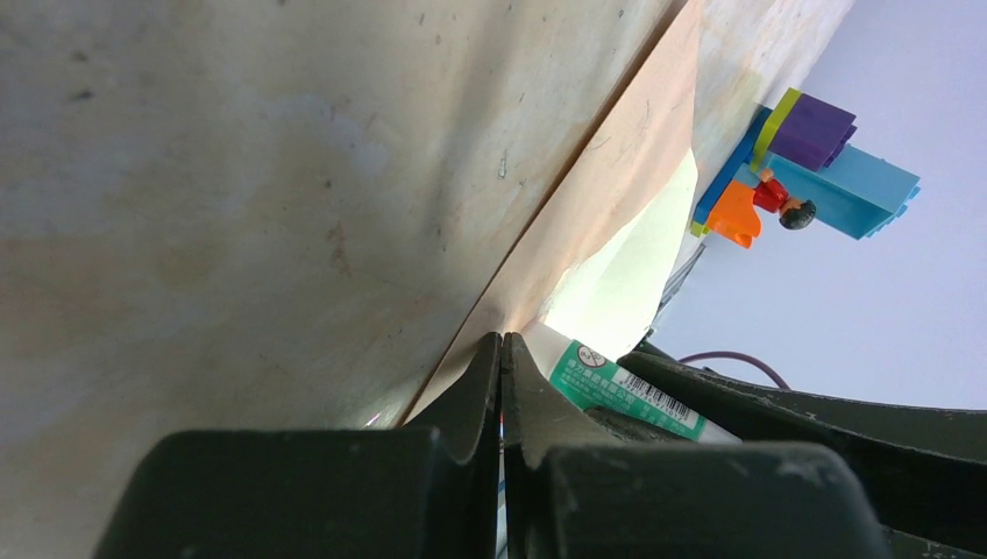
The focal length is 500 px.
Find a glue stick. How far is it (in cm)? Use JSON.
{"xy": [587, 377], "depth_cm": 16.0}
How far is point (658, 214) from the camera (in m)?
0.228
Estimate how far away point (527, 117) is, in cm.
9.4
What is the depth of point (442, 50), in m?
0.066
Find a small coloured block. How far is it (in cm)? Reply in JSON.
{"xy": [793, 93], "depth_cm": 35.0}
